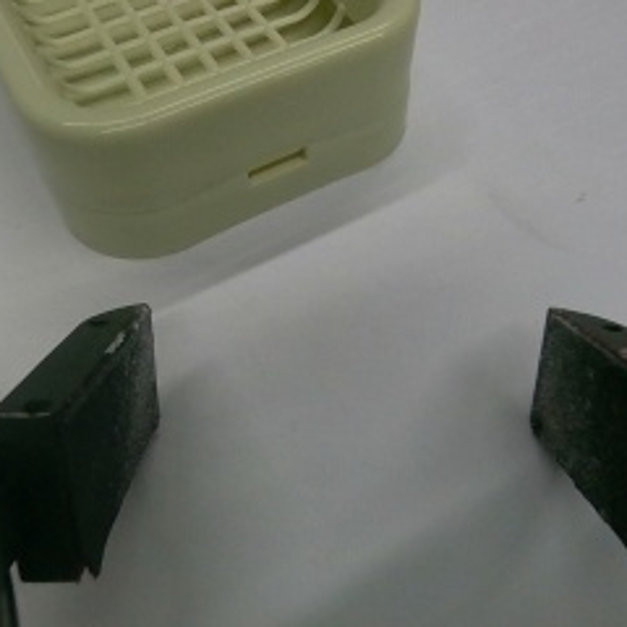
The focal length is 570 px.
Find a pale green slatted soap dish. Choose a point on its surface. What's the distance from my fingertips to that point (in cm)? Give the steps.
Where the fingertips would meet: at (341, 346), depth ≈ 11.2 cm
Pale green slatted soap dish: at (202, 105), depth ≈ 9.9 cm
Ahead = object depth − fingertip depth = 9.9 − 11.2 = -1.3 cm
Right of the fingertips ≈ -2.6 cm
Down from the fingertips ≈ -4.3 cm
Straight-line distance = √(ahead² + right² + down²) = √((-1.3)² + (-2.6)² + (-4.3)²) = 5.2 cm
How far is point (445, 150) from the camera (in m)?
0.136
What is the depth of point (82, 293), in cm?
11.6
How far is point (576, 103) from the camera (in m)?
0.145
